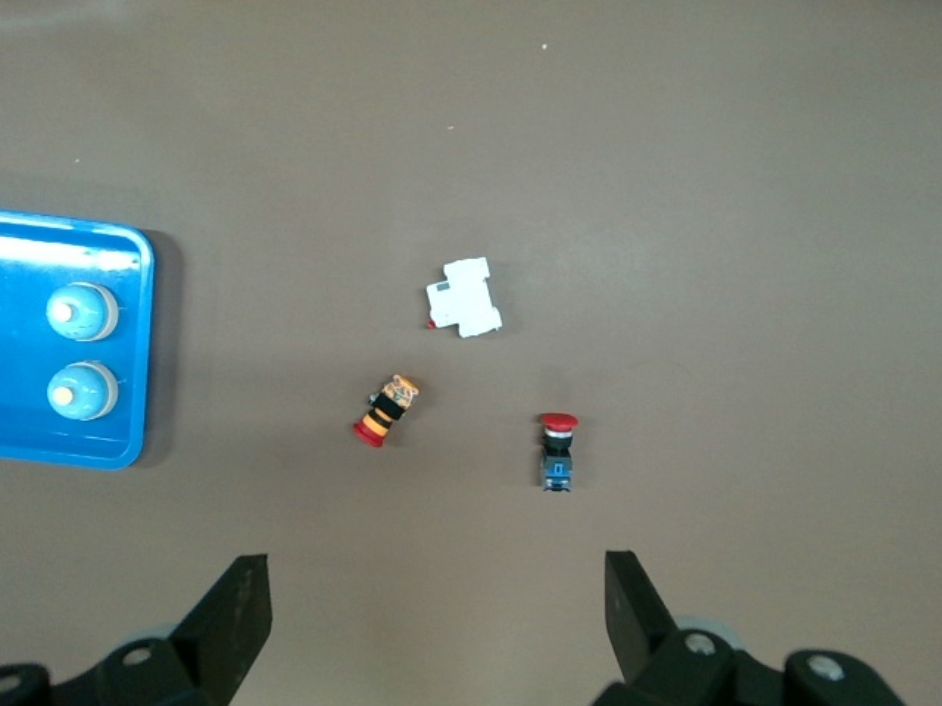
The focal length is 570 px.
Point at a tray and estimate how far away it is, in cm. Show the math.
Location: (50, 253)
Opposite edges: (65, 463), (78, 221)
Size in the image = √((78 − 65)² + (463 − 221)²) = 242 px
Actual size ≈ 25.9 cm
Distance = focal length × actual size / size in the image = 570 × 25.9 / 242 = 61.0 cm
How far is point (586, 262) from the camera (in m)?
0.610
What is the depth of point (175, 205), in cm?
61.2
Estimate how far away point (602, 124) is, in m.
0.595
